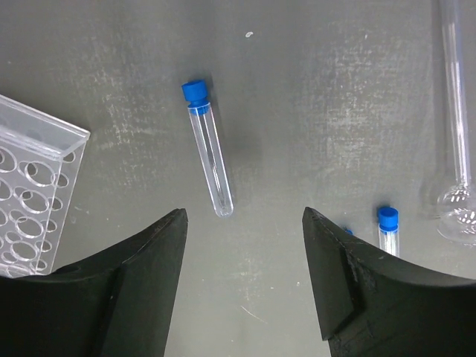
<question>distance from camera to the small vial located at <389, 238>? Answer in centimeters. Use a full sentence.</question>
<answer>The range from the camera to the small vial located at <389, 238> is 20.6 centimetres.</answer>
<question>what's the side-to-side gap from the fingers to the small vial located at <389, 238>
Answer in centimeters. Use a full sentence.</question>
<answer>The side offset from the fingertips to the small vial located at <389, 238> works out to 10.4 centimetres to the right.</answer>
